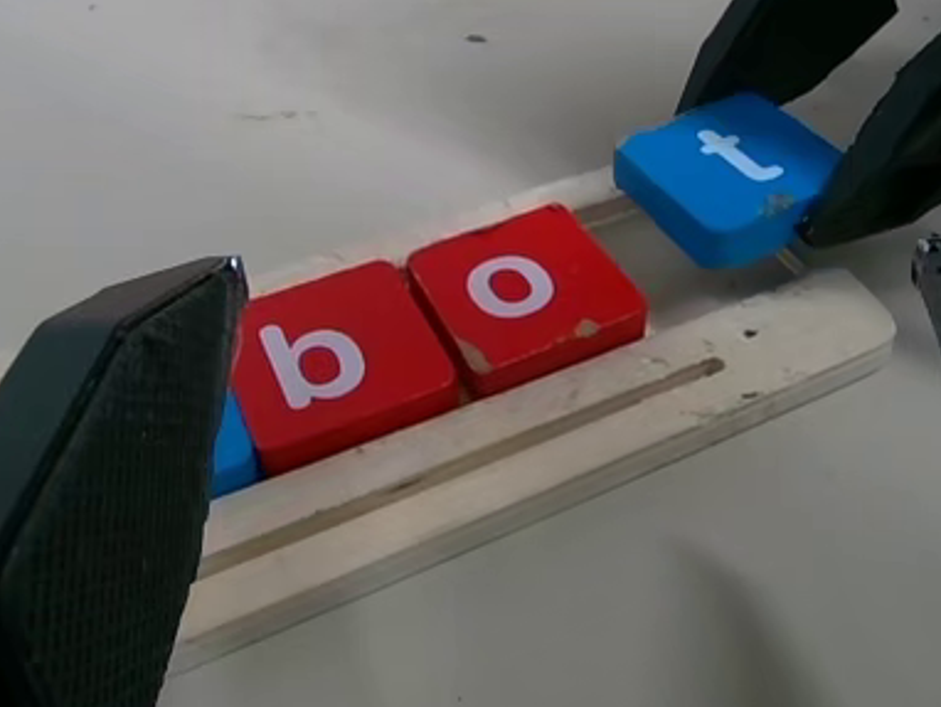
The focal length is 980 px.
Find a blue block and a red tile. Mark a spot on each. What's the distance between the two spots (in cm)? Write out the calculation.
Blue block: pixel (725, 178), depth ≈ 16.5 cm
Red tile: pixel (528, 301), depth ≈ 16.1 cm
Offset in the image plane ≈ 3.9 cm
Depth offset = 16.5 − 16.1 = 0.4 cm
Distance = √(offset in the image plane² + depth offset²) = √(3.9² + 0.4²) = 3.9 cm
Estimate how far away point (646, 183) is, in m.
0.169
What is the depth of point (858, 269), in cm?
18.4
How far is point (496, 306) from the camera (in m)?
0.160
